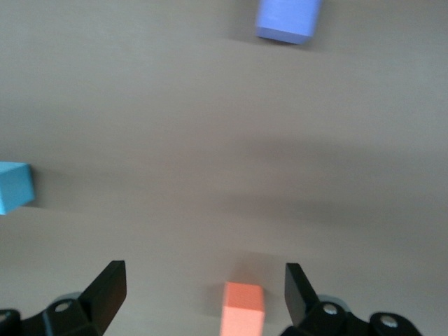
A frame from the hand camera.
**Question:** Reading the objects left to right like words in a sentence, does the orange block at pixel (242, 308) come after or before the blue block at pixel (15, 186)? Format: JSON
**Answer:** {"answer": "after"}

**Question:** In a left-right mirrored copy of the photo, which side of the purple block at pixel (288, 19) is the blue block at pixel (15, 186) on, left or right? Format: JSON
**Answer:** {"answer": "right"}

